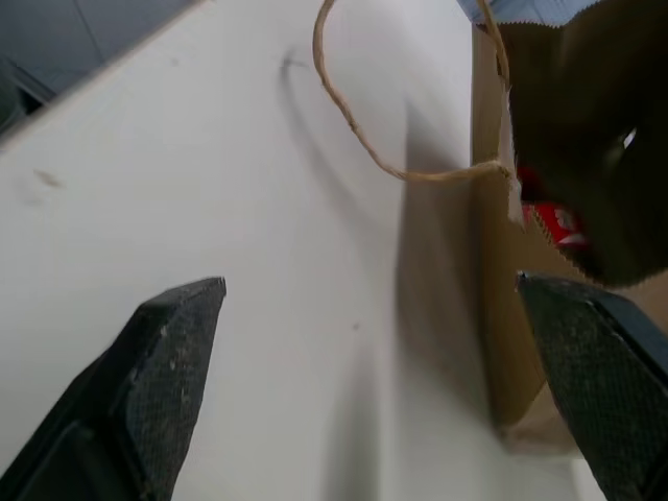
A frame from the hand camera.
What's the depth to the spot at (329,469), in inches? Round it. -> 5 in.
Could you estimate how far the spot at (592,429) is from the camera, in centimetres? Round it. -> 7 cm.
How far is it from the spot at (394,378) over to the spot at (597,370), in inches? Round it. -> 4 in.
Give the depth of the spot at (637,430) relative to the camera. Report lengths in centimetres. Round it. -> 6 cm.
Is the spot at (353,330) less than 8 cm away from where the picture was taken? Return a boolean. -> False
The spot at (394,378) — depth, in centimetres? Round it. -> 15 cm.
